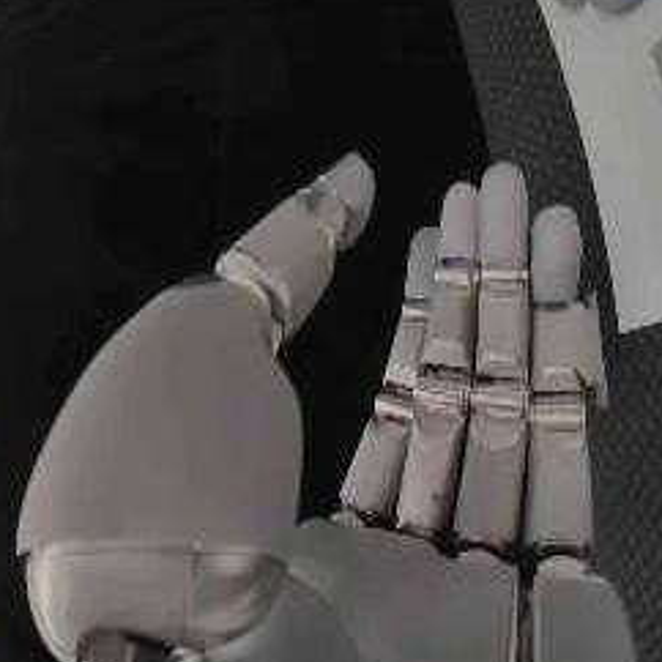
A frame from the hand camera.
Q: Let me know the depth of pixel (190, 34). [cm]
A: approx. 79.9 centimeters
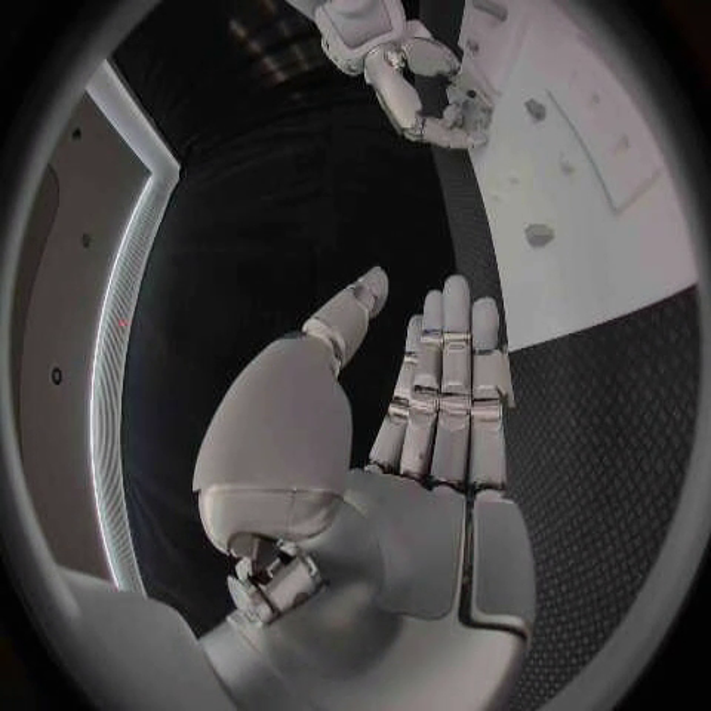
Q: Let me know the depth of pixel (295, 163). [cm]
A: approx. 89.7 centimeters
